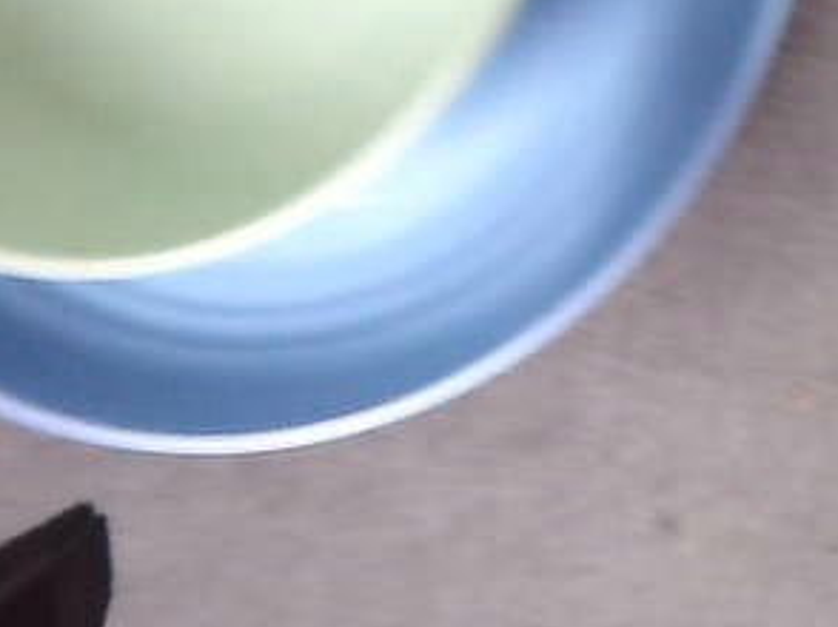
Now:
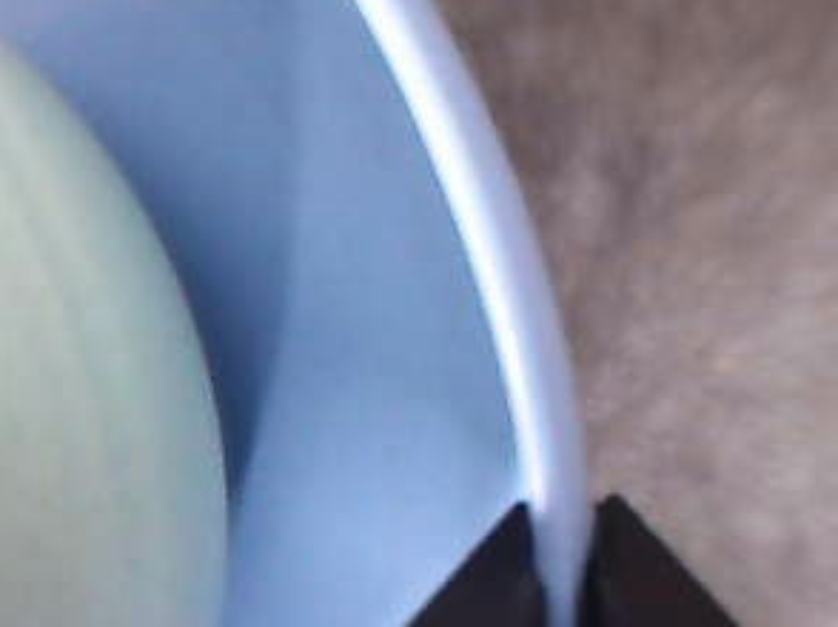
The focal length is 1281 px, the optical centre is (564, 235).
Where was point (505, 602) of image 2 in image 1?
on the gripper
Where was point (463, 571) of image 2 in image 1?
on the gripper
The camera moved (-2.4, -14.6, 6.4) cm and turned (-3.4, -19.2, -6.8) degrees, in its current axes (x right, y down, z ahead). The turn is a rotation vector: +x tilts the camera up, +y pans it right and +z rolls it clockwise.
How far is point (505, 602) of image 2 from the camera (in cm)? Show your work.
Match in image 1: it moves with the camera, so can't triangulate
Estimated depth ≈ 10.0 cm
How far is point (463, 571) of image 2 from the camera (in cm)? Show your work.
Match in image 1: it moves with the camera, so can't triangulate
Estimated depth ≈ 10.7 cm
